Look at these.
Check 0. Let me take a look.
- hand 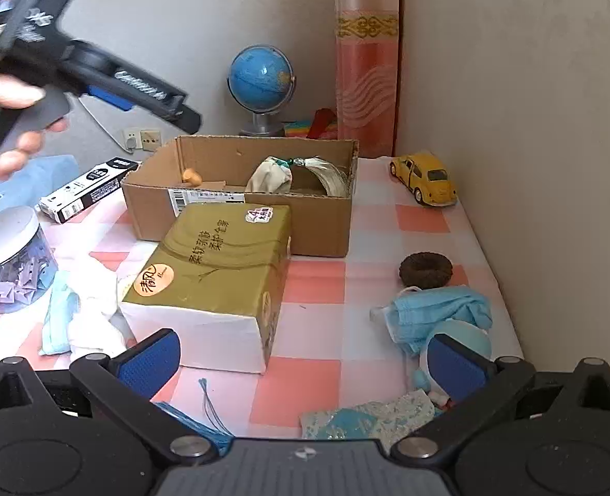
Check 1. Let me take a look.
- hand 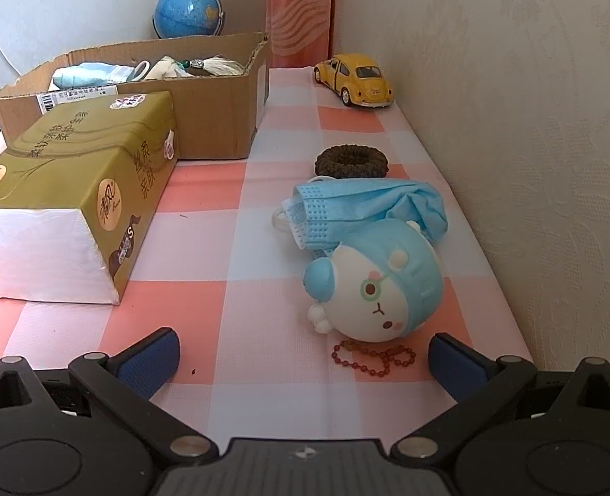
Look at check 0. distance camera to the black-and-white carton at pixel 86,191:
18.2 in
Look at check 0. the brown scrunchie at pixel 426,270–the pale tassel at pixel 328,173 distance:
6.6 in
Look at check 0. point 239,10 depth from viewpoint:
43.6 in
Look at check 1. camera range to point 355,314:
5.4 in
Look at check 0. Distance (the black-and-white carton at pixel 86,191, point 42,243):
6.2 in
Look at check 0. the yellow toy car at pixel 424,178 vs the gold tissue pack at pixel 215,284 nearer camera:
The gold tissue pack
